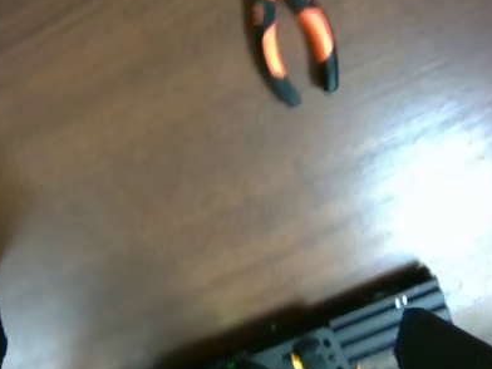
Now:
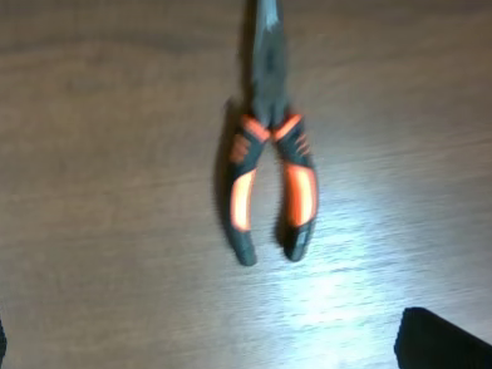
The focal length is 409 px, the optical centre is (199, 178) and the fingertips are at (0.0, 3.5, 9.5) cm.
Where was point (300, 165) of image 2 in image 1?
[308, 7]
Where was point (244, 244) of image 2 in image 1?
[286, 90]
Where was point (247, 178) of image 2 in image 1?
[271, 33]
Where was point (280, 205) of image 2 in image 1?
[307, 50]
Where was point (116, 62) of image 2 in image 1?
out of view
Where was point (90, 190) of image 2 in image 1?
[163, 87]
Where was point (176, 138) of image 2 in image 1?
[211, 25]
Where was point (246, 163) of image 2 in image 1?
[266, 21]
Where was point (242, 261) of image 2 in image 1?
[290, 105]
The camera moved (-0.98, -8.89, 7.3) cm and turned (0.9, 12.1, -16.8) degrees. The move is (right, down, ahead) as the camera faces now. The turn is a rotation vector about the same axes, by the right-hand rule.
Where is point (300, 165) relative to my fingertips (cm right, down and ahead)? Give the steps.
Match in image 1: (308, 7)
Lens distortion: small
Corrected for the turn = (308, 7) rotated by (-0.9, -12.1, 16.8) degrees = (261, 46)
Parallax in y = 46 − 165 = -119 px
Pixels from centre = 46 − 178 = -132 px
Depth = (focal length × move down − pixels from centre × move ahead) ÷ parallax = (409 × (-8.89) − (-132) × 7.3) ÷ (-119) = (-3636.01 − (-963.6)) ÷ (-119) = -2672.41 ÷ (-119) = 22.5 cm
Right of the camera = (x − centre x) × depth ÷ focal length = (300 − 199) × 22.5 ÷ 409 = 5.6 cm
Down from the camera = (y − centre y) × depth ÷ focal length = (165 − 178) × 22.5 ÷ 409 = -0.7 cm
From the fingertips = (right, down, depth) − fingertips = (5.6, -0.7, 22.5) − (0.0, 3.5, 9.5) = (5.6, -4.2, 13.0) cm
Would the fingertips close on that exact spot? no
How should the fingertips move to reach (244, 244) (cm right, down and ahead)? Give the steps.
Match in image 1: (286, 90)
Lens distortion: small
Corrected for the turn = (286, 90) rotated by (-0.9, -12.1, 16.8) degrees = (219, 115)
Parallax in y = 115 − 244 = -129 px
Pixels from centre = 115 − 178 = -63 px
Depth = (focal length × move down − pixels from centre × move ahead) ÷ parallax = (409 × (-8.89) − (-63) × 7.3) ÷ (-129) = (-3636.01 − (-459.9)) ÷ (-129) = -3176.11 ÷ (-129) = 24.6 cm
Right of the camera = (x − centre x) × depth ÷ focal length = (244 − 199) × 24.6 ÷ 409 = 2.7 cm
Down from the camera = (y − centre y) × depth ÷ focal length = (244 − 178) × 24.6 ÷ 409 = 4.0 cm
From the fingertips = (right, down, depth) − fingertips = (2.7, 4.0, 24.6) − (0.0, 3.5, 9.5) = (2.7, 0.5, 15.1) cm
Would the fingertips close on that exact spot? no
